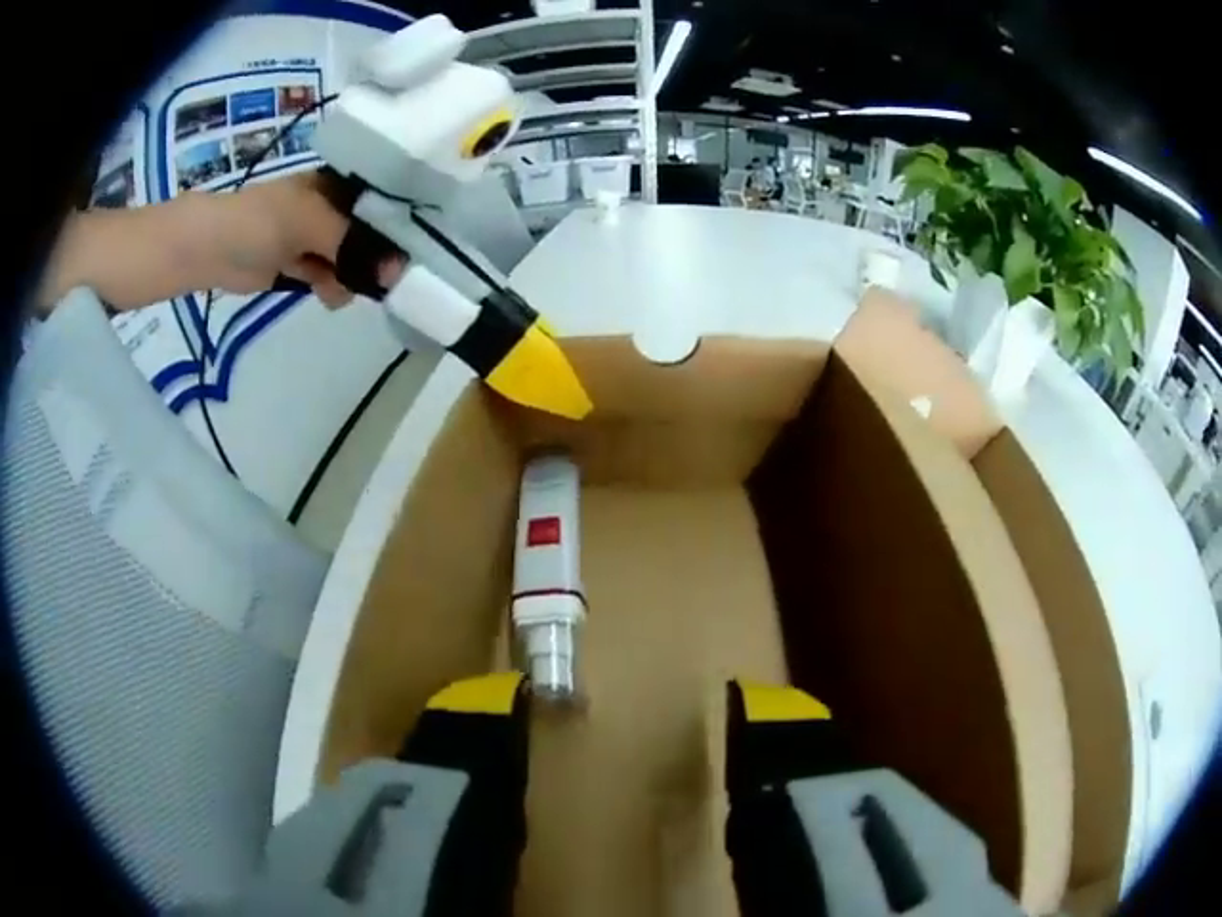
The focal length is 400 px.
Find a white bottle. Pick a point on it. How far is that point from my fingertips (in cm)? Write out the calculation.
Where the fingertips would meet: pixel (661, 656), depth ≈ 12.8 cm
White bottle: pixel (548, 597), depth ≈ 14.9 cm
Ahead = object depth - fingertip depth = 14.9 - 12.8 = 2.1 cm
Right of the fingertips ≈ -4.1 cm
Down from the fingertips ≈ -1.5 cm
Straight-line distance = √(ahead² + right² + down²) = √(2.1² + (-4.1)² + (-1.5)²) = 4.8 cm
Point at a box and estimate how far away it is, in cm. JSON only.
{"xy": [795, 530], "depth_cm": 19.2}
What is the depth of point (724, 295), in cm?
43.9
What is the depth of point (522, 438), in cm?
19.5
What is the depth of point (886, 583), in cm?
11.5
